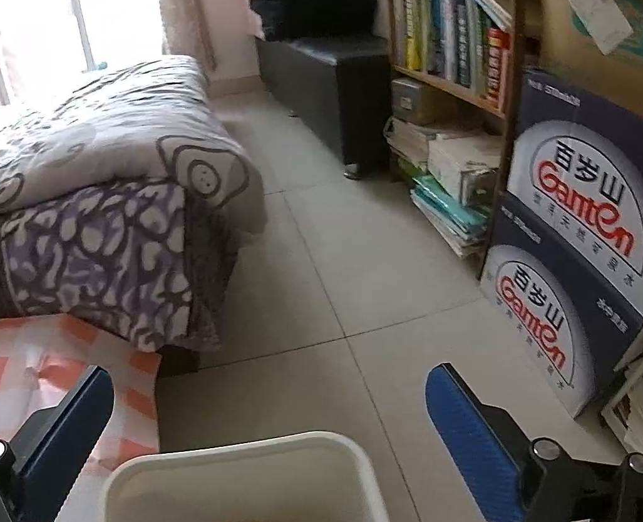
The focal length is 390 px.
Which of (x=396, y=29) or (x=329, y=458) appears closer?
(x=329, y=458)

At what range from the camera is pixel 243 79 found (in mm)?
2179

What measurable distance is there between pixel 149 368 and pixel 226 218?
242 mm

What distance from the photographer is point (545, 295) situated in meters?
0.577

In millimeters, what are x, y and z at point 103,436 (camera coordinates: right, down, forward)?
(-199, 166, 291)

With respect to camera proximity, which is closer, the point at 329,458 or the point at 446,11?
the point at 329,458

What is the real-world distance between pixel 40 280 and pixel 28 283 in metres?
0.022

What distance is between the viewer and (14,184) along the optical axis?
1.419 ft

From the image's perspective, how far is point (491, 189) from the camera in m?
0.730

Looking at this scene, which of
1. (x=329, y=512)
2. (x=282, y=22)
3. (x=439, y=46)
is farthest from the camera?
(x=282, y=22)

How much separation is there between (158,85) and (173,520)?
912mm

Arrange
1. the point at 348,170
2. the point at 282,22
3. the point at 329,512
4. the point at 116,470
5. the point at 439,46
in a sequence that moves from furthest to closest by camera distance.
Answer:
1. the point at 282,22
2. the point at 348,170
3. the point at 439,46
4. the point at 329,512
5. the point at 116,470

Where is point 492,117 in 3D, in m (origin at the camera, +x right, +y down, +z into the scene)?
(0.472, -0.381, 0.924)

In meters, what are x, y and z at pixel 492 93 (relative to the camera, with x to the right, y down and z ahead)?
(0.324, -0.305, 0.618)

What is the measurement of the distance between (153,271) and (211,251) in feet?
0.339

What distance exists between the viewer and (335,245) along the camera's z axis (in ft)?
3.051

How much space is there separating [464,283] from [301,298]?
0.356m

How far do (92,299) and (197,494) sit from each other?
0.284 metres

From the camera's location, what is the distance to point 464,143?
2.673 ft

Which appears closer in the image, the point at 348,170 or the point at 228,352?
the point at 228,352

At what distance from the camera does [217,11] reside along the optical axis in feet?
6.185

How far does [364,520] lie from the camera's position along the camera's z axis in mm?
266

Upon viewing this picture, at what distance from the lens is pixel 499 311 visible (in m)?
0.723
